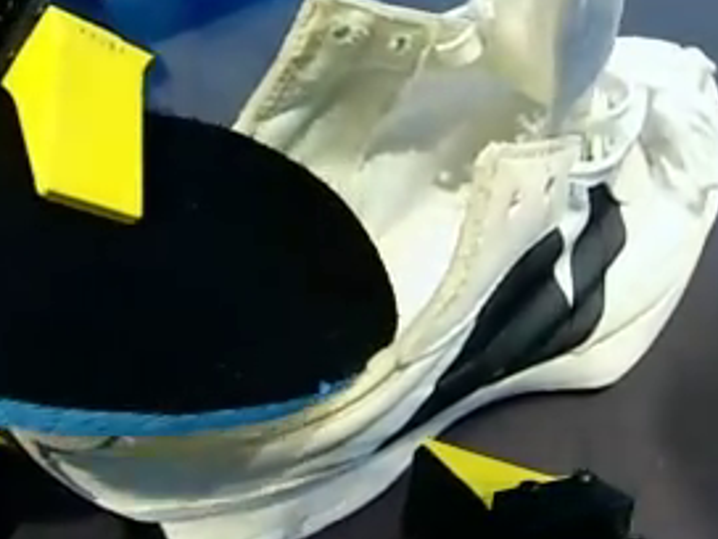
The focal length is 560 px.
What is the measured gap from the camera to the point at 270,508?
0.506ft

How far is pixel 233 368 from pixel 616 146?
0.365 ft

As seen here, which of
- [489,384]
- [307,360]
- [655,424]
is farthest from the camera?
[655,424]

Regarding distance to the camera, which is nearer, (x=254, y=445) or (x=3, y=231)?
(x=3, y=231)

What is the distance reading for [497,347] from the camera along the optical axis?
0.458 ft

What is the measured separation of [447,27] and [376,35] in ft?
0.074

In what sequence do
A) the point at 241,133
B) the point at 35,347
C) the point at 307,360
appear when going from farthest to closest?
the point at 241,133 > the point at 307,360 > the point at 35,347

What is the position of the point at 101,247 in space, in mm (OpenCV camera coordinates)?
(-40, -3, 81)

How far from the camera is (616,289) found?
0.534ft

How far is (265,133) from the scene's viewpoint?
143 millimetres

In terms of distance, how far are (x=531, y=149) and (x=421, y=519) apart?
0.263 feet

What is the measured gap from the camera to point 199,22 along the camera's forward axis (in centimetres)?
34.3

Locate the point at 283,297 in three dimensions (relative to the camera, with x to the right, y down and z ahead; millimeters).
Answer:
(-14, 5, 103)

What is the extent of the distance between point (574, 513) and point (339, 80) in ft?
0.376

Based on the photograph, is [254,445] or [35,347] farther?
[254,445]

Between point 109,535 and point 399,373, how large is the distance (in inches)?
5.29

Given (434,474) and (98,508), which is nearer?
(434,474)

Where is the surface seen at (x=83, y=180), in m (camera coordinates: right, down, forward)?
(-0.045, -0.015, 0.084)

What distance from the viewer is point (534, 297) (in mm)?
141

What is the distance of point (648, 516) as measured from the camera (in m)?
0.164

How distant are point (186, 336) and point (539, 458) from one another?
14.6 centimetres

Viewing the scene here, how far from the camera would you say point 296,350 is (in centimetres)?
9.6

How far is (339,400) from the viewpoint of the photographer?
0.369 ft
